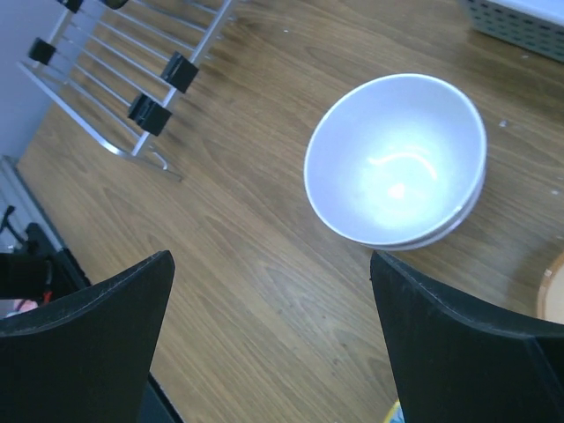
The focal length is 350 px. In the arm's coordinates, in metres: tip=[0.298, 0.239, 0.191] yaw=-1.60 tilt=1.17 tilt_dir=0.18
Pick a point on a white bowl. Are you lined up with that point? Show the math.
White bowl: pixel (394, 169)
Spot straight below the gripper: (367, 280)
Error right in the picture ~ 0.036 m
Error up in the picture ~ 0.084 m
Picture right, in the arm's axes = (cos(yaw), sin(yaw)) = (cos(-1.60), sin(-1.60)) = (-0.029, -1.000)
Picture up, in the arm's axes = (-sin(yaw), cos(yaw)) = (1.000, -0.029)
Move = error right * picture right + error up * picture up = 0.036 * (-0.029, -1.000) + 0.084 * (1.000, -0.029) = (0.083, -0.038) m
Goal = tip + move = (0.298, 0.239) + (0.083, -0.038) = (0.381, 0.201) m
Length of the move = sqrt(0.083**2 + (-0.038)**2) = 0.091 m
Lined up (within 0.02 m)? 0.091 >= 0.02, so no
